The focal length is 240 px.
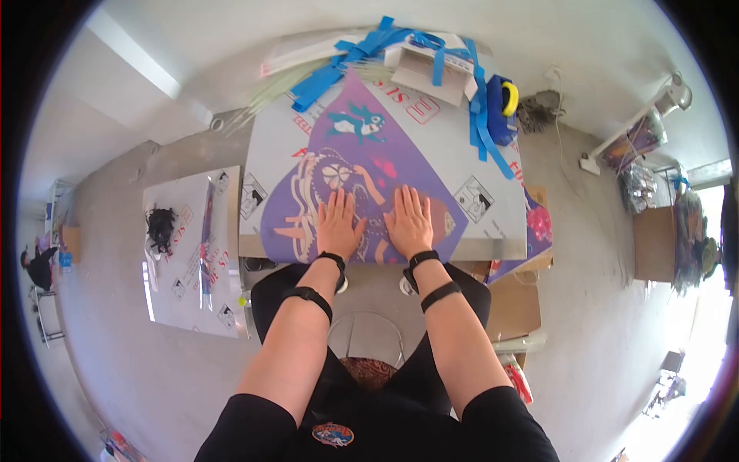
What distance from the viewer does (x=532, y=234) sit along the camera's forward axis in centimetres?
89.7

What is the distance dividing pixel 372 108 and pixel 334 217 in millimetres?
320

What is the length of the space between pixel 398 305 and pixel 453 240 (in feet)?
1.665

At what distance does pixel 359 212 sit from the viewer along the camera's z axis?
56.4 centimetres

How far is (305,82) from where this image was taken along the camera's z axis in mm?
571

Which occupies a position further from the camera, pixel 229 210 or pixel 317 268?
pixel 229 210

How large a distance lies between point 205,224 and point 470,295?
1072 millimetres

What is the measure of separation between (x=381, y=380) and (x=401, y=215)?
1.457 ft

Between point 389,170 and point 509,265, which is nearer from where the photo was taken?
point 389,170

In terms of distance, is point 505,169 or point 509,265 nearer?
point 505,169

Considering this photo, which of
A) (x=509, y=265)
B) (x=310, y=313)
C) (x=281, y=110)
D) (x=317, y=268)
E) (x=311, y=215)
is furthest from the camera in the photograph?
(x=281, y=110)

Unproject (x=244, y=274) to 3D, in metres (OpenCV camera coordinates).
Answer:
(-0.610, 0.172, 0.952)

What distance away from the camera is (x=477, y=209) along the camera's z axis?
575 millimetres

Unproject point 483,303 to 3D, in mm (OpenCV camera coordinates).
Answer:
(252, 161, 512)

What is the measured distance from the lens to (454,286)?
406 millimetres

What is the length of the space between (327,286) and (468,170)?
17.98 inches

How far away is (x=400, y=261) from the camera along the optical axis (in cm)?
56.2

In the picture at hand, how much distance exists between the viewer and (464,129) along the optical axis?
1.927ft

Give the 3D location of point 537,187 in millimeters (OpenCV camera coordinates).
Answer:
(749, -230, 910)

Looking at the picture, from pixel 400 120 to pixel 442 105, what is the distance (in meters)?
0.138

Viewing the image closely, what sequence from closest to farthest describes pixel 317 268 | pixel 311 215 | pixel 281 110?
1. pixel 317 268
2. pixel 311 215
3. pixel 281 110

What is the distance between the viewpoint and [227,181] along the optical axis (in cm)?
87.8

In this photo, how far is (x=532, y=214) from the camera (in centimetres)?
89.6
